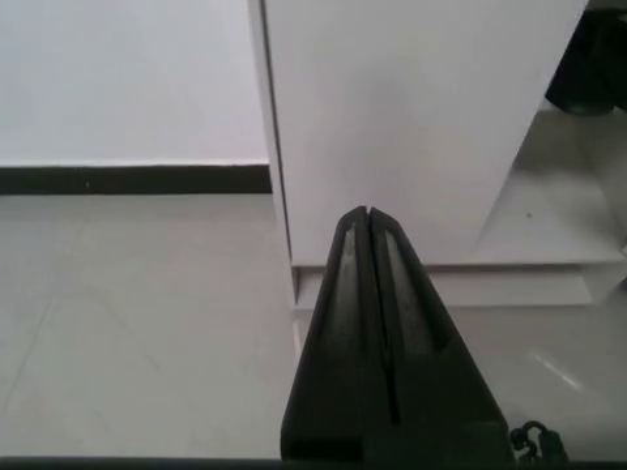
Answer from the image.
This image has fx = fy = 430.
Q: Tell me how far it is between the closed door at pixel x=413, y=106 and the slippers at pixel x=608, y=59. Roughly is fine. Don't use digits.
A: Twenty-three centimetres.
Q: farther from camera: the slippers at pixel x=608, y=59 or point x=372, y=33?
A: The slippers at pixel x=608, y=59.
Q: In terms of distance to the camera, which is greater: the closed door at pixel x=413, y=106 or point x=519, y=20?
A: The closed door at pixel x=413, y=106.
Q: Estimate the distance between the camera and point x=26, y=236. Roughly is fine. Don't use digits.
A: Sixty-seven centimetres.
Q: Work out how far point x=372, y=33 is from point x=135, y=161. Roughly is fine. Don't use digits.
A: Forty-nine centimetres.
Q: Is point x=135, y=161 more in the foreground than point x=230, y=402?
A: No.
